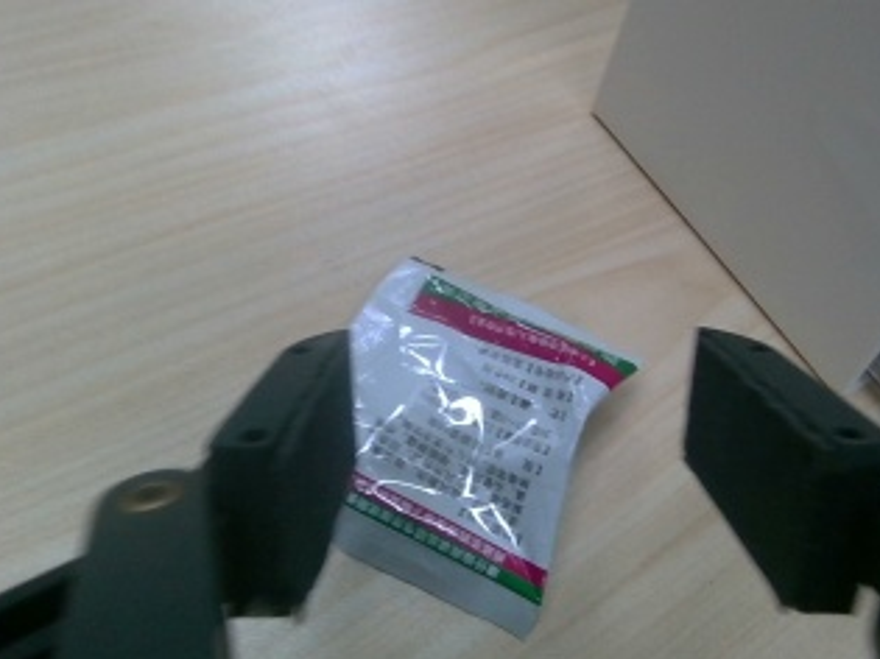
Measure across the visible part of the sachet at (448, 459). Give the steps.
True size ≈ 7.4 cm
Edge pixels: (399, 578), (515, 300)
Size in the image = √((515 − 399)² + (578 − 300)²) = 301 px
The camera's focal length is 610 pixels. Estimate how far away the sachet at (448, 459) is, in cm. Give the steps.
Depth = focal length × true size ÷ size in the image = 610 × 7.4 ÷ 301 = 15.0 cm
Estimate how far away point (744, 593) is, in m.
0.141
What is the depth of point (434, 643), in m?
0.127
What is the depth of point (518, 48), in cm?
22.9
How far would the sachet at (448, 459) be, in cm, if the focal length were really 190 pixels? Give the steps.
Depth = focal length × true size ÷ size in the image = 190 × 7.4 ÷ 301 = 4.7 cm
